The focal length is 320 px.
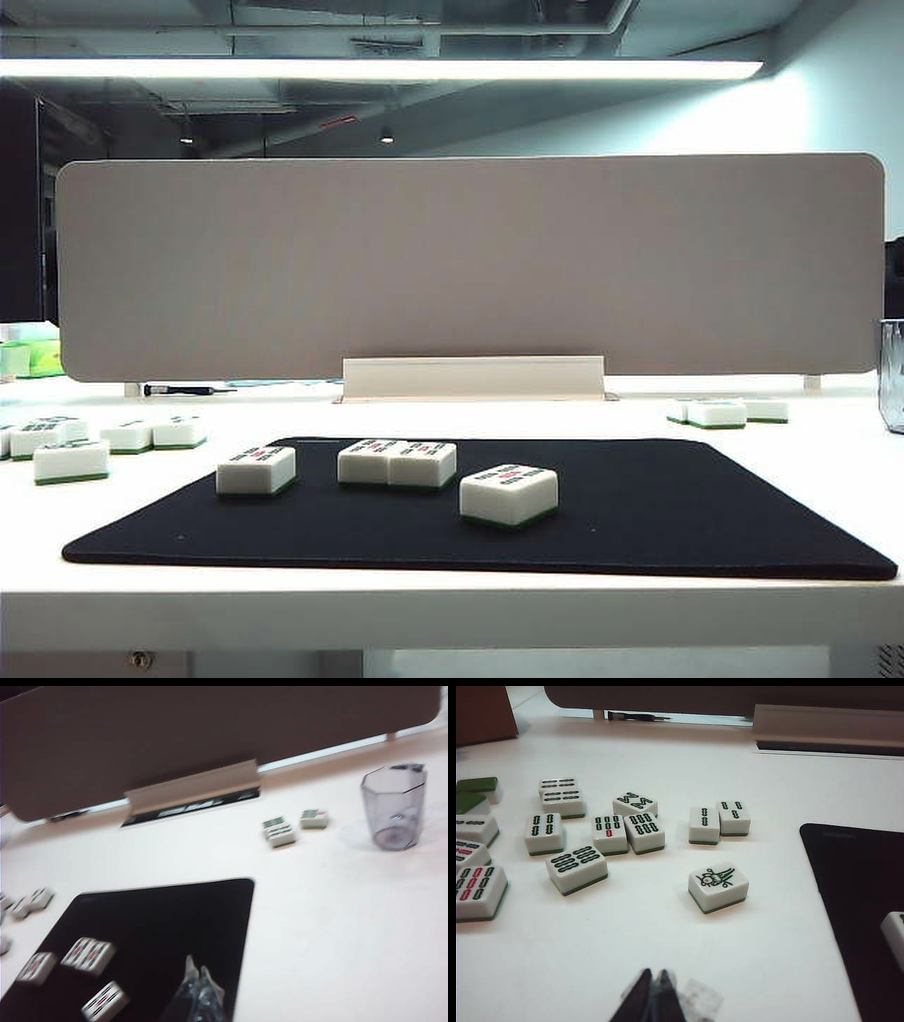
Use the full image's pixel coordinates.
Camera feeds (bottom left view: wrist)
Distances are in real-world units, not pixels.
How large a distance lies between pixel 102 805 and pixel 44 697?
1.089 ft

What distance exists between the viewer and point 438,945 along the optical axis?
33.9 centimetres

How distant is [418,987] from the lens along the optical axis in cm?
31.3

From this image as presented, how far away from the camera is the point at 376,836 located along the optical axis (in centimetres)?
47.2

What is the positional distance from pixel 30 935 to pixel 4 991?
109 millimetres

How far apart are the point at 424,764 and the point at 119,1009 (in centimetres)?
67.7

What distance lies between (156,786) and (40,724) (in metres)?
0.305

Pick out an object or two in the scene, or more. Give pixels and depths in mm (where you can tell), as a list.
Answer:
- clear cup (394,809)
- tiles (37,968): 465 mm

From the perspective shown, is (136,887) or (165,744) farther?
(165,744)

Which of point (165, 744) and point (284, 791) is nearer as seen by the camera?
point (284, 791)

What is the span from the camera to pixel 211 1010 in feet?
0.252

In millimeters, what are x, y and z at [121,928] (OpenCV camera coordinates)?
(-171, 121, 511)

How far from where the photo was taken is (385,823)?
1.457 ft

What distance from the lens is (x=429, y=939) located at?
0.348 metres

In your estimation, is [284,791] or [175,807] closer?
[284,791]

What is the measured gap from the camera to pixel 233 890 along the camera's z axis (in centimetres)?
50.2

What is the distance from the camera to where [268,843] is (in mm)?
578

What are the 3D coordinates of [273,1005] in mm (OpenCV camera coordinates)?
(49, 163, 343)
